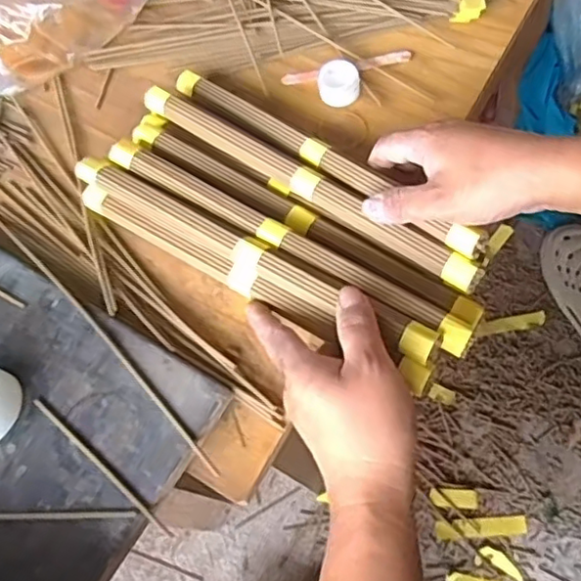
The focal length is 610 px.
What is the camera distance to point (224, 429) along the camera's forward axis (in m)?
0.443

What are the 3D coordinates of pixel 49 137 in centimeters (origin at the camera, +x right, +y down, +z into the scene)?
(-21.7, -14.2, 57.6)

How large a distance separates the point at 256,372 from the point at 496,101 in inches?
29.10

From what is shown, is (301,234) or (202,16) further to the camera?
(202,16)

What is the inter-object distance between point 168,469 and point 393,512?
0.519 feet

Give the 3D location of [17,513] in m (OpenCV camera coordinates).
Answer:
(-0.167, 0.136, 0.429)

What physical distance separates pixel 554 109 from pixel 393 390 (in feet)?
2.146

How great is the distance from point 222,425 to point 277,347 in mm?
78

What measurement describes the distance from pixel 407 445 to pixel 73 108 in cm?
44.3

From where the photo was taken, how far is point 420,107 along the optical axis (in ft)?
1.692

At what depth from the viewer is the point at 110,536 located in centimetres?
41.2

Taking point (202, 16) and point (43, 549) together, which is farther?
point (202, 16)

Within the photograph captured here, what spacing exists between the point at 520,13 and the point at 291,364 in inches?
16.03

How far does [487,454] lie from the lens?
2.622 feet

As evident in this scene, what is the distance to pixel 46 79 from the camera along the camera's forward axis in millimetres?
594

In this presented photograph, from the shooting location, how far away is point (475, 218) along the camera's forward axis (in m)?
0.387

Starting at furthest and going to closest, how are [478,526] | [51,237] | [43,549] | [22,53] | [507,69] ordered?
[507,69] > [478,526] > [22,53] > [51,237] > [43,549]

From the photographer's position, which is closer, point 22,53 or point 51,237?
point 51,237

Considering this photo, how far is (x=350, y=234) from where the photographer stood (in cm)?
45.9

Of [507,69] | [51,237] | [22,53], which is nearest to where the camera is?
[51,237]

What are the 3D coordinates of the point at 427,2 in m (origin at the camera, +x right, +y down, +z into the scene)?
(0.132, -0.278, 0.551)

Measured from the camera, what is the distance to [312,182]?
465mm

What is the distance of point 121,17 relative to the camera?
591 millimetres
